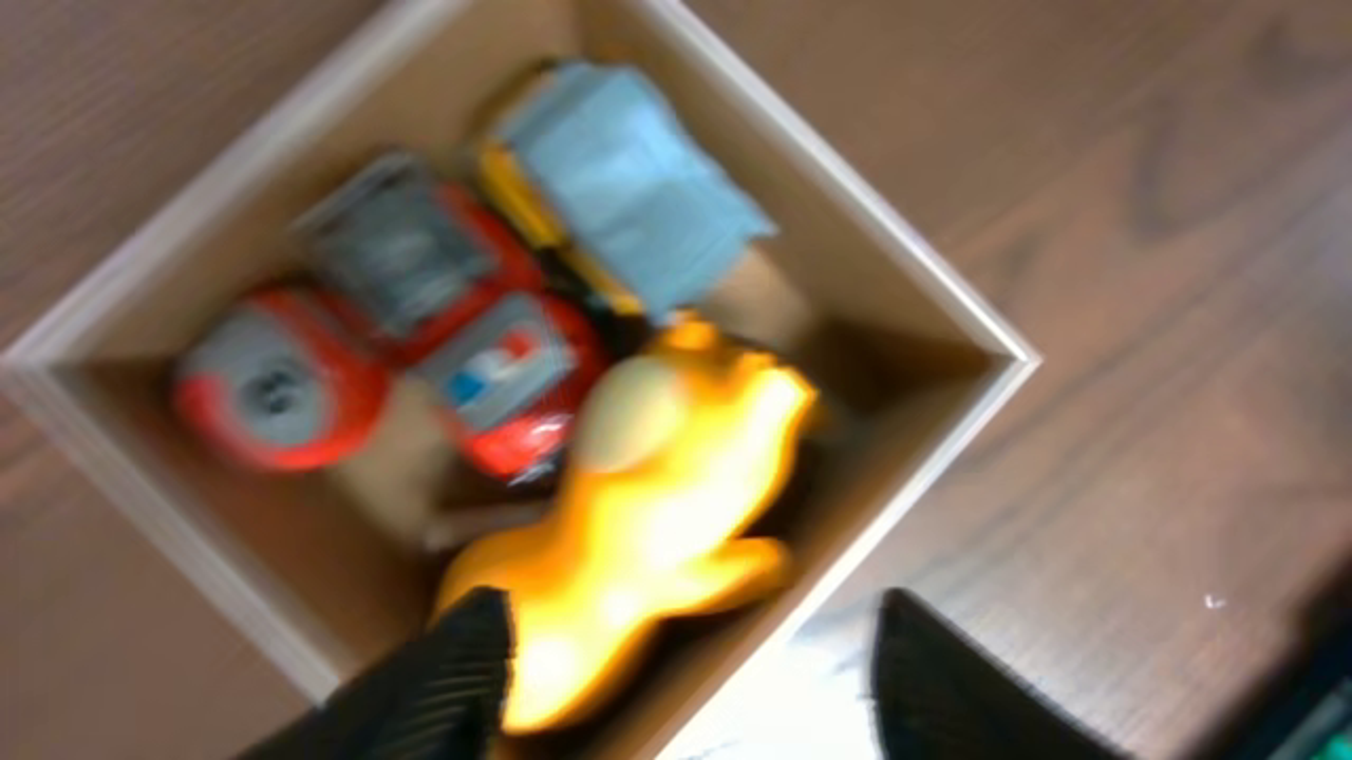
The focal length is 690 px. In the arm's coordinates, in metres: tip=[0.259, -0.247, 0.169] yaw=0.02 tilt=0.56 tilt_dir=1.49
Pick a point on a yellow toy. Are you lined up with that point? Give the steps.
Yellow toy: pixel (636, 558)
Spot straight below the gripper: (653, 537)
Gap right in the image ≈ -0.005 m
Gap up in the image ≈ -0.006 m
Image right, in the arm's axes = (cos(yaw), sin(yaw)) = (cos(0.02), sin(0.02)) = (1.000, 0.020)
Image up, in the arm's axes = (-sin(yaw), cos(yaw)) = (-0.020, 1.000)
Move = gap right · image right + gap up · image up = -0.005 · (1.000, 0.020) + (-0.006) · (-0.020, 1.000) = (-0.005, -0.006) m
New position = tip + move = (0.259, -0.247) + (-0.005, -0.006) = (0.254, -0.253) m
Distance to move = √((-0.005)² + (-0.006)²) = 0.008 m
Lined up (within 0.02 m)? 0.008 < 0.02, so yes
